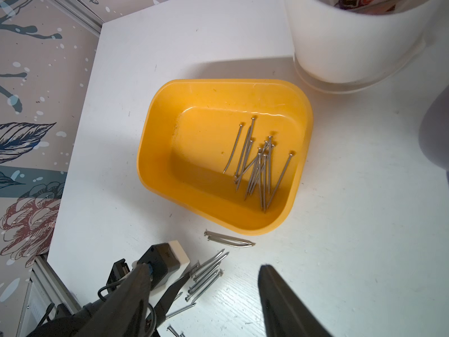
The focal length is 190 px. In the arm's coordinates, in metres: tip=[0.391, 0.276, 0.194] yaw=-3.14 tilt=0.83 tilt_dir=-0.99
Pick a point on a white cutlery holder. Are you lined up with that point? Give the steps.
White cutlery holder: pixel (355, 44)
Where the gripper would land if it went straight down: (275, 233)
Gap right in the image ≈ 0.090 m
Gap up in the image ≈ 0.152 m
Image right, in the arm's axes = (cos(yaw), sin(yaw)) = (cos(-3.14), sin(-3.14)) = (-1.000, -0.002)
Image up, in the arm's axes = (-sin(yaw), cos(yaw)) = (0.002, -1.000)
Move = gap right · image right + gap up · image up = 0.090 · (-1.000, -0.002) + 0.152 · (0.002, -1.000) = (-0.090, -0.152) m
Goal = tip + move = (0.391, 0.276) + (-0.090, -0.152) = (0.301, 0.124) m
Length of the move = √((-0.090)² + (-0.152)²) = 0.177 m
Lined up (within 0.02 m)? 0.177 ≥ 0.02, so no
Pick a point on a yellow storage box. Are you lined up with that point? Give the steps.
Yellow storage box: pixel (166, 146)
Where the gripper would land if it went straight down: (275, 233)
Gap right in the image ≈ -0.180 m
Gap up in the image ≈ 0.133 m
Image right, in the arm's axes = (cos(yaw), sin(yaw)) = (cos(-3.14), sin(-3.14)) = (-1.000, -0.002)
Image up, in the arm's axes = (-sin(yaw), cos(yaw)) = (0.002, -1.000)
Move = gap right · image right + gap up · image up = -0.180 · (-1.000, -0.002) + 0.133 · (0.002, -1.000) = (0.180, -0.133) m
Goal = tip + move = (0.391, 0.276) + (0.180, -0.133) = (0.571, 0.143) m
Length of the move = √(0.180² + (-0.133)²) = 0.224 m
Lined up (within 0.02 m)? 0.224 ≥ 0.02, so no
